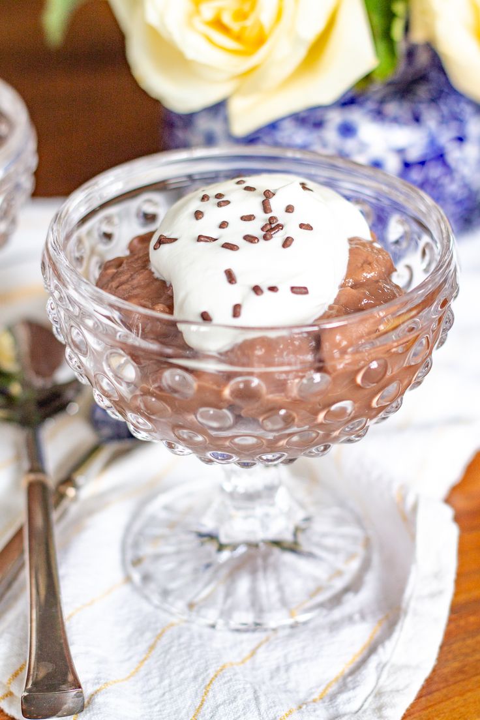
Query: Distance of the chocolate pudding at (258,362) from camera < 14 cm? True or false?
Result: False
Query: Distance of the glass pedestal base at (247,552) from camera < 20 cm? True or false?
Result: False
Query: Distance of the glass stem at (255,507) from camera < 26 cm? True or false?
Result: False
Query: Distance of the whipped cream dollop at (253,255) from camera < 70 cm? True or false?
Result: True
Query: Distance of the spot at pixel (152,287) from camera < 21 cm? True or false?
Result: False
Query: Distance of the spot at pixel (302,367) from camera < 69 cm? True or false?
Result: True
